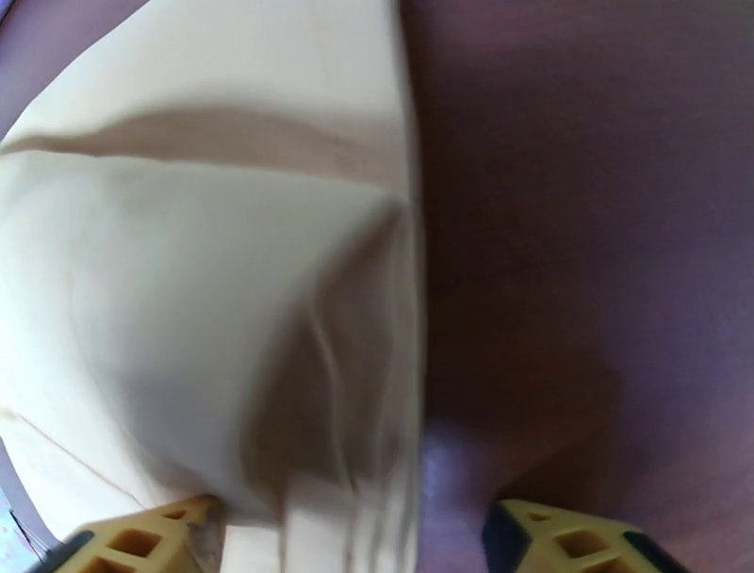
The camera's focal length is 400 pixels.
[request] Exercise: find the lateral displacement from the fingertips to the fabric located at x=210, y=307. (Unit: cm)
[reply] Looks like 3.5 centimeters left.
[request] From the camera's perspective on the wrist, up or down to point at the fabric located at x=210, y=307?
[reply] Up, in its own frame.
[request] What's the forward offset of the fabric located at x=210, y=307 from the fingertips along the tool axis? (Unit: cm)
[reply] It's 1.1 centimeters.
